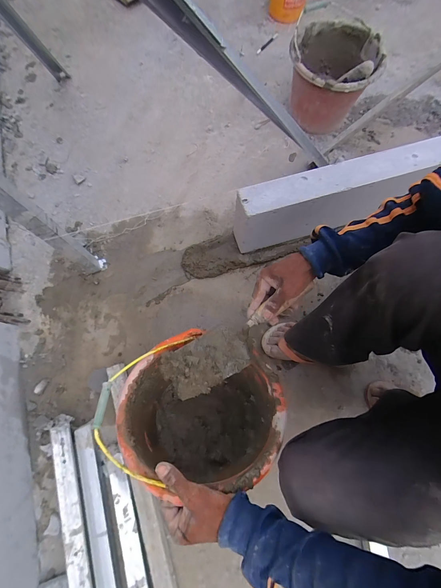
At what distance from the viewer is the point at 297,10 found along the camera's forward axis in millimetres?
1119

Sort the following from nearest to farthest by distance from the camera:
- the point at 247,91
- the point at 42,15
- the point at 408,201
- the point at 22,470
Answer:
the point at 408,201
the point at 247,91
the point at 22,470
the point at 42,15

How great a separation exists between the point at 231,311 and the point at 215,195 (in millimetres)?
395

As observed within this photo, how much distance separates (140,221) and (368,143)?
83.6 centimetres

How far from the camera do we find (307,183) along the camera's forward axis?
0.580 metres

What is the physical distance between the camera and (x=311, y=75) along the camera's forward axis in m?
0.721

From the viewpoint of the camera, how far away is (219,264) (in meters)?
0.740

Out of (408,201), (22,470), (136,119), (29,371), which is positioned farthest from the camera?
(136,119)

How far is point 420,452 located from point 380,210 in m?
0.354

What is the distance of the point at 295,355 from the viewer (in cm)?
63.4

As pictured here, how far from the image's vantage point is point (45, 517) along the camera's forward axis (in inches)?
22.84

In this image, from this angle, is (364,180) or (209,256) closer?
(364,180)

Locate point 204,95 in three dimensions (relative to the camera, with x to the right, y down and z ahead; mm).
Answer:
(-61, -766, 971)

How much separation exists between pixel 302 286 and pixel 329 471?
263mm

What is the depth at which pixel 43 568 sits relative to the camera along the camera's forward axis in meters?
0.555

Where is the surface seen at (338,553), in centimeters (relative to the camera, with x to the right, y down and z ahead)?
(13.9, 30.5, 29.6)

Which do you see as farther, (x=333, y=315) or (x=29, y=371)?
(x=29, y=371)

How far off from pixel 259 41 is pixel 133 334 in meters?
1.292

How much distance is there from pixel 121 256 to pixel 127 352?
0.293 m

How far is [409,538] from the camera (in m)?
0.330

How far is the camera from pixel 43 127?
0.915m

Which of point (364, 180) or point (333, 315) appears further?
point (364, 180)

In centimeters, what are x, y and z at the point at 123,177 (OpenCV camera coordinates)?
(-32.9, -39.4, 84.9)
